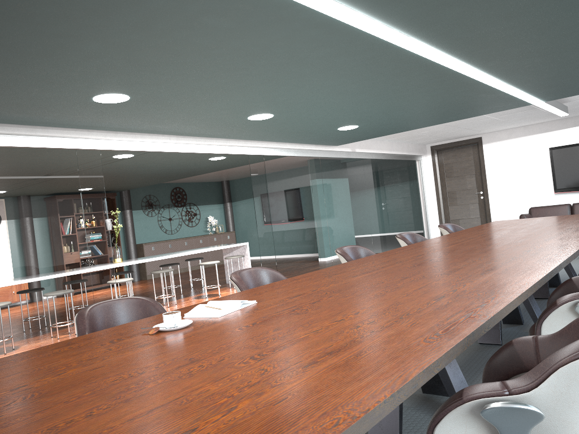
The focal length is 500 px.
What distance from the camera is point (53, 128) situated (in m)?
4.21

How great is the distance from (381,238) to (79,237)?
551cm

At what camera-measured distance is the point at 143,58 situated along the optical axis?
2787 millimetres

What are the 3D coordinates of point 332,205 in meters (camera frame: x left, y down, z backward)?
(-0.65, -0.18, -7.58)

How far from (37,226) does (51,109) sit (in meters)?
1.04

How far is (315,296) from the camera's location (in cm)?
217

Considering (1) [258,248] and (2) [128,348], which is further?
(1) [258,248]

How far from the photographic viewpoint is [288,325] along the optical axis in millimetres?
1678

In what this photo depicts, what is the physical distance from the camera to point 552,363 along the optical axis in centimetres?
104

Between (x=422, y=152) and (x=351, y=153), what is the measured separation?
2.68 meters

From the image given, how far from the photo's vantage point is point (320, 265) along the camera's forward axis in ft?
23.7

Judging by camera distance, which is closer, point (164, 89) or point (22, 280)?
point (164, 89)

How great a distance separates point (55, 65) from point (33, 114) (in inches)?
45.6

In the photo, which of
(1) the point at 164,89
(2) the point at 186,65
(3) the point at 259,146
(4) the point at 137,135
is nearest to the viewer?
(2) the point at 186,65

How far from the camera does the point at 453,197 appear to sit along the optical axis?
400 inches

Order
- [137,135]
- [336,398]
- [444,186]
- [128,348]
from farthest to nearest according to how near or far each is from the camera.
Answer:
1. [444,186]
2. [137,135]
3. [128,348]
4. [336,398]

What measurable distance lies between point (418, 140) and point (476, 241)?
19.5ft

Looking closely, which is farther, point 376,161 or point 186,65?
point 376,161

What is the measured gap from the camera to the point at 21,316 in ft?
13.0

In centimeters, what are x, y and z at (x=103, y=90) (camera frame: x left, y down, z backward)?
(122, -83, -330)

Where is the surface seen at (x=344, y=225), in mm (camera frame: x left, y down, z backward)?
(-848, 127, -7797)

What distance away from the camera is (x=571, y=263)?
21.8ft

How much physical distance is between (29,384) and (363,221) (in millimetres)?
7208
